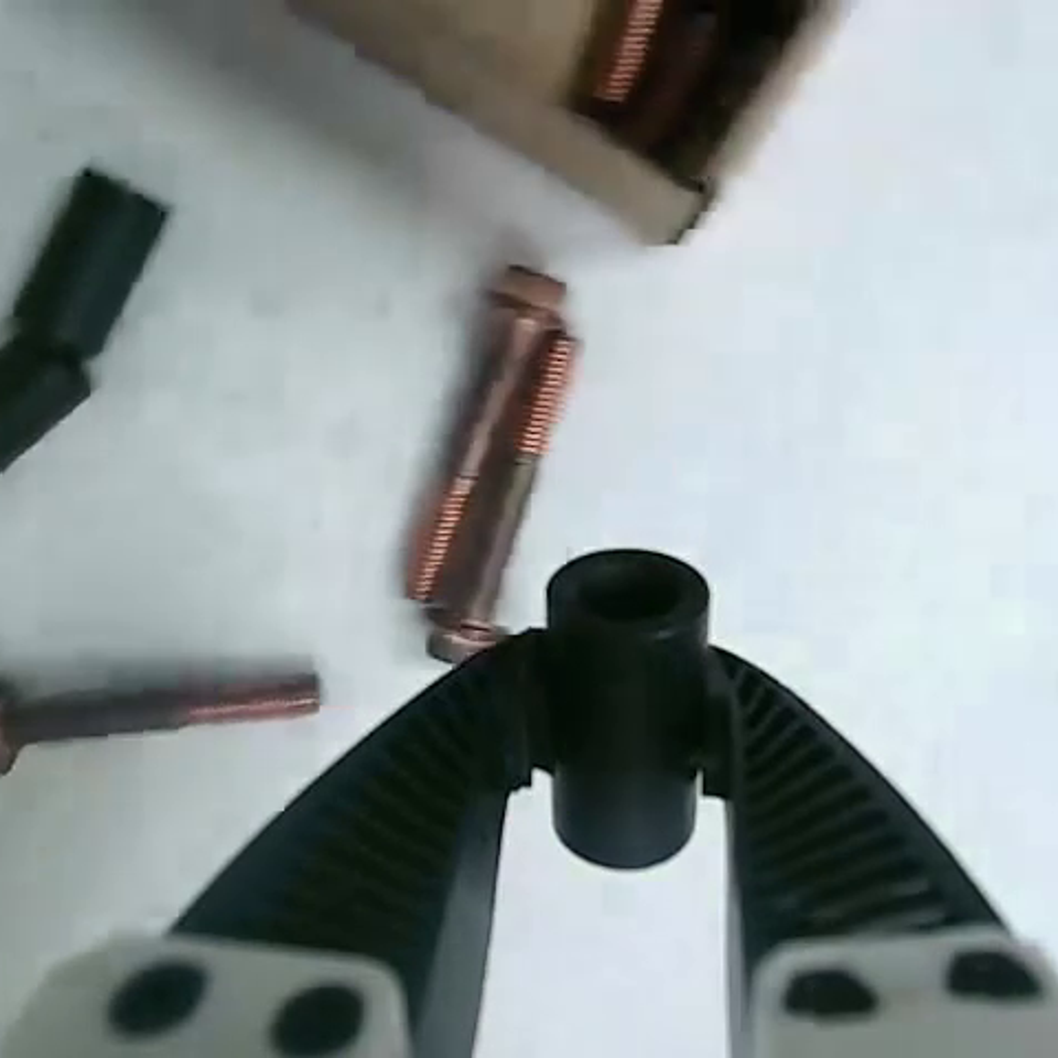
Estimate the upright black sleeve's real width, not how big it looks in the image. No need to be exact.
About 2 centimetres across.
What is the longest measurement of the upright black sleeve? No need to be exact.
It measures roughly 4 centimetres.
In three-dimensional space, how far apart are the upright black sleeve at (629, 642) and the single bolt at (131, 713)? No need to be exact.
Somewhere around 14 centimetres.
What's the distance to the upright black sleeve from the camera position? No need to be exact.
Approximately 12 centimetres.
